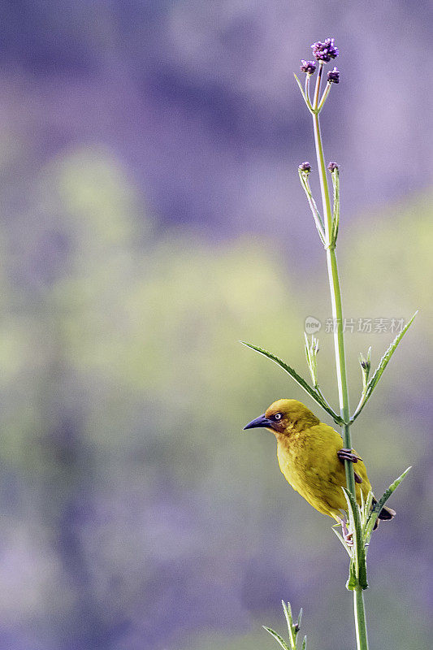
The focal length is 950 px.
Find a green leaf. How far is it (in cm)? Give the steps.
Location: (381, 368)
Endpoints: (351, 420), (417, 309)
Apparent size = √((417 − 351)² + (420 − 309)²) = 129 px
Actual size ≈ 7.7 cm
Depth = focal length × actual size ÷ apparent size = 950 × 7.7 ÷ 129 = 56.7 cm
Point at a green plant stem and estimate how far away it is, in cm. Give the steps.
Location: (335, 292)
Endpoints: (319, 67), (352, 493)
Apparent size = √((352 − 319)² + (493 − 67)²) = 427 px
Actual size ≈ 26.4 cm
Depth = focal length × actual size ÷ apparent size = 950 × 26.4 ÷ 427 = 58.7 cm
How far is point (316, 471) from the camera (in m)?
0.647
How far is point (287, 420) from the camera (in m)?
0.702
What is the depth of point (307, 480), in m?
0.656
